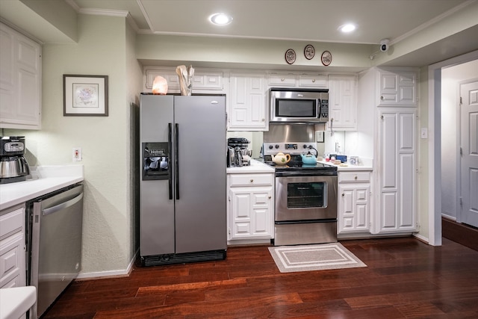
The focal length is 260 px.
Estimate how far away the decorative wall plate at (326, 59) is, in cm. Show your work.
Endpoints: (326, 50), (326, 66)
Real size: about 19.2 cm
Apparent size = 66 - 50 = 16 px
Distance from the camera = focal length * real size / apparent size = 260 * 19.2 / 16 = 312.0 cm
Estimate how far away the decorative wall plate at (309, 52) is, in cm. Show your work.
Endpoints: (309, 44), (309, 60)
Real size: about 19.2 cm
Apparent size = 60 - 44 = 16 px
Distance from the camera = focal length * real size / apparent size = 260 * 19.2 / 16 = 312.0 cm
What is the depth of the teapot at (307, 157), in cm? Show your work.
Endpoints: (301, 158), (316, 158)
Real size: about 19.8 cm
Apparent size = 316 - 301 = 15 px
Distance from the camera = focal length * real size / apparent size = 260 * 19.8 / 15 = 343.2 cm
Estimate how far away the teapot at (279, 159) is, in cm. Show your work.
Endpoints: (271, 158), (290, 158)
Real size: about 25.3 cm
Apparent size = 290 - 271 = 19 px
Distance from the camera = focal length * real size / apparent size = 260 * 25.3 / 19 = 346.2 cm
